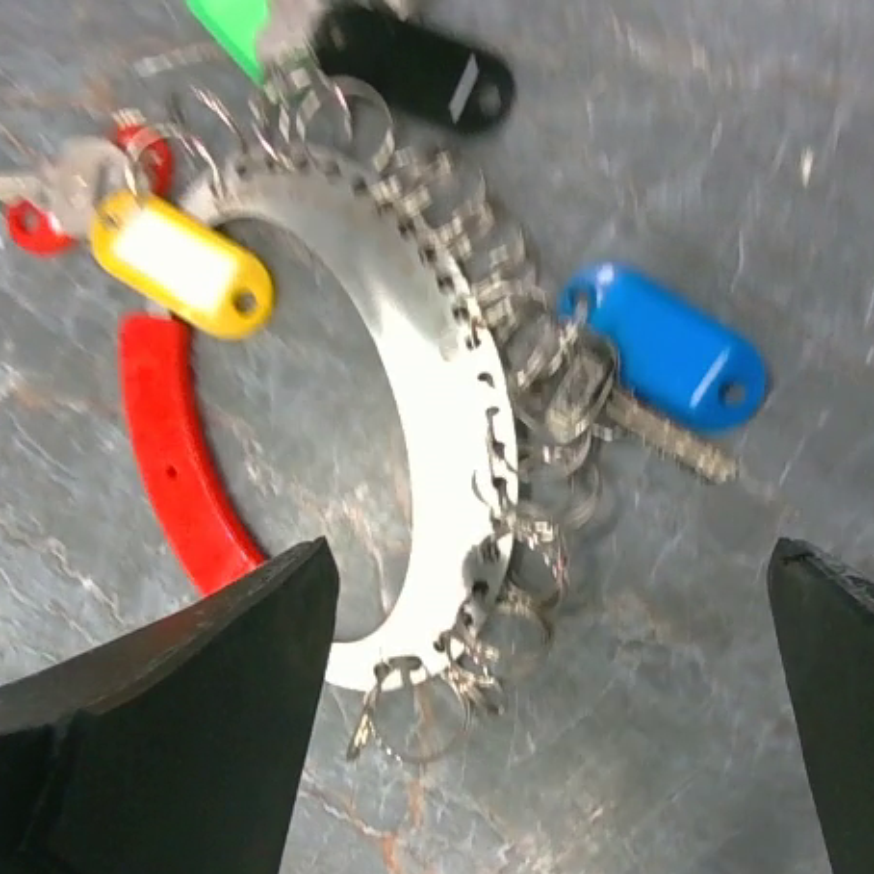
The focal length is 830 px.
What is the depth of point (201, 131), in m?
0.210
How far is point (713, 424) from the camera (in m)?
0.183
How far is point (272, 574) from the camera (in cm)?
12.4
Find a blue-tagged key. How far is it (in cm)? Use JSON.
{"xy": [692, 366], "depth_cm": 17.9}
